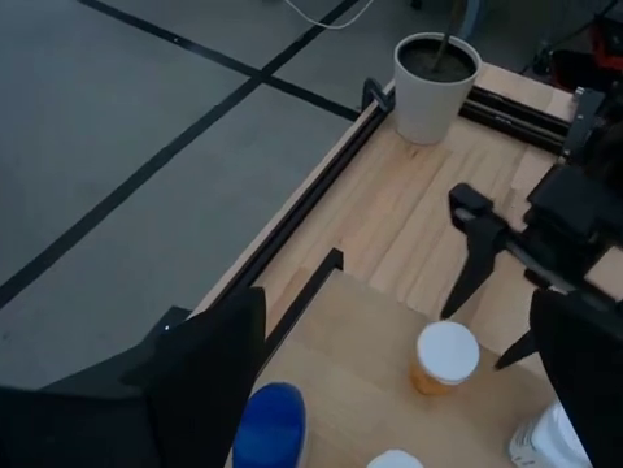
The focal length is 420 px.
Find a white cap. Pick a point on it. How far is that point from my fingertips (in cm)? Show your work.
Where the fingertips would meet: at (407, 311), depth ≈ 11.0 cm
White cap: at (448, 345), depth ≈ 31.1 cm
Ahead = object depth − fingertip depth = 31.1 − 11.0 = 20.1 cm
Right of the fingertips ≈ 4.9 cm
Down from the fingertips ≈ 6.0 cm
Straight-line distance = √(ahead² + right² + down²) = √(20.1² + 4.9² + 6.0²) = 21.5 cm
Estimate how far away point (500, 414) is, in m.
0.349
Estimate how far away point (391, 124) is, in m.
0.754
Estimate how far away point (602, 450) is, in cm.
8.2
